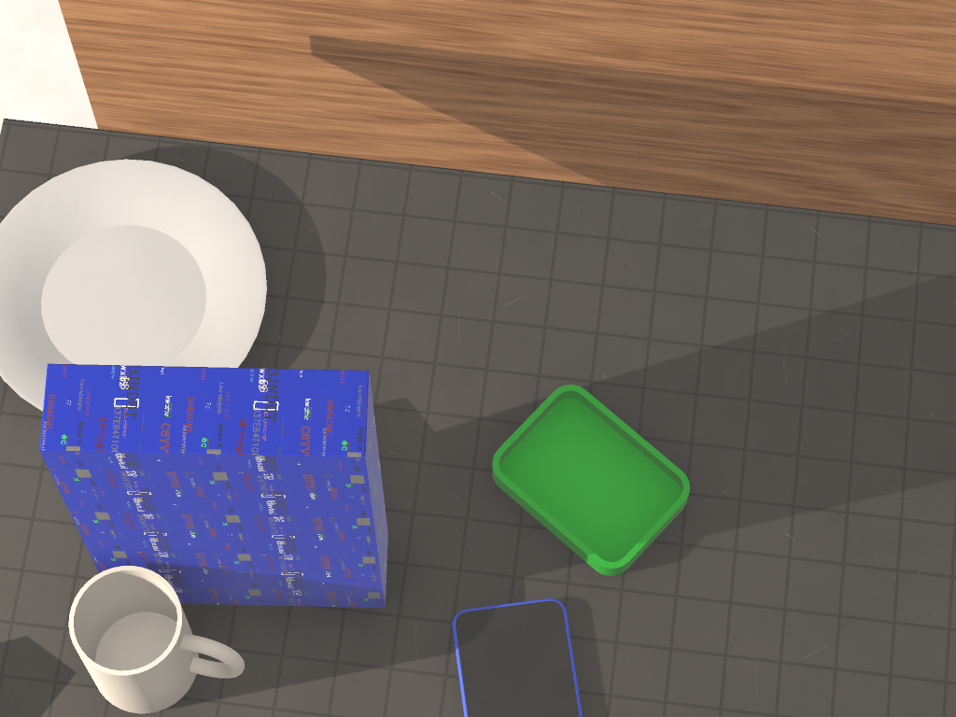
* **the plate near (126,274) or the box near (224,479) farther away:** The plate
* **point (71,247) depth:** 1.8 metres
* **point (954,584) depth from viewpoint:** 1.7 metres
